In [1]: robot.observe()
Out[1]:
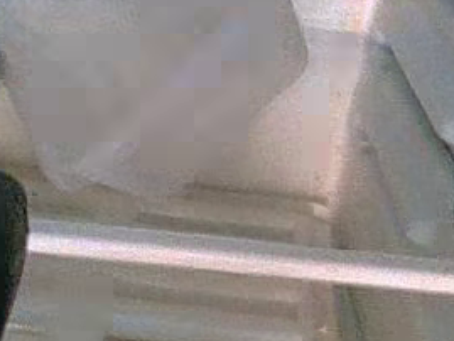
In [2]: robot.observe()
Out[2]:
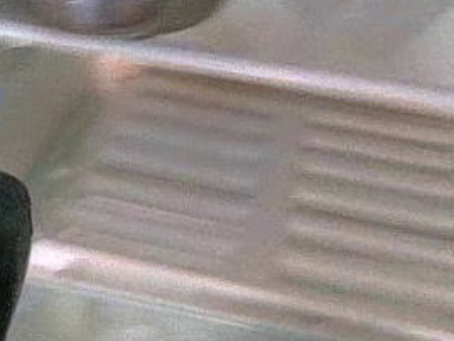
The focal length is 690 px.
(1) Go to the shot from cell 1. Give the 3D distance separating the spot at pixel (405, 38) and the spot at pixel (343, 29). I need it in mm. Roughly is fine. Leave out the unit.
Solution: 56
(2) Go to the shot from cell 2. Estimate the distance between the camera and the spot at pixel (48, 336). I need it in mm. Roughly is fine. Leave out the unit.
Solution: 473
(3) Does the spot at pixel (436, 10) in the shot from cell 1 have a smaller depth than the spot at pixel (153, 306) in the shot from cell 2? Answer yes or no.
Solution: Yes.
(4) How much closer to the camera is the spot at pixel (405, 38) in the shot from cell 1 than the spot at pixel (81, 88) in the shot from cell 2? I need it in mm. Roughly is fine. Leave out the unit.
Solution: 164
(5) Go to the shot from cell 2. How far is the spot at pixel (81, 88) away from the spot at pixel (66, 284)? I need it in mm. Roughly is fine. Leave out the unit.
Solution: 196
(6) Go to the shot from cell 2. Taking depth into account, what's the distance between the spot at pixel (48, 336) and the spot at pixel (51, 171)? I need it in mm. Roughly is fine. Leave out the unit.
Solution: 118
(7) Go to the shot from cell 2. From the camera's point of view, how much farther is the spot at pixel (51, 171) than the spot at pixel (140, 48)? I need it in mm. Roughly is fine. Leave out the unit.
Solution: 179
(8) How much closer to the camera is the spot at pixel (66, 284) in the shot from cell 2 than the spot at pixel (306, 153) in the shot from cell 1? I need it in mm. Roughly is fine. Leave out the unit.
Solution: 68
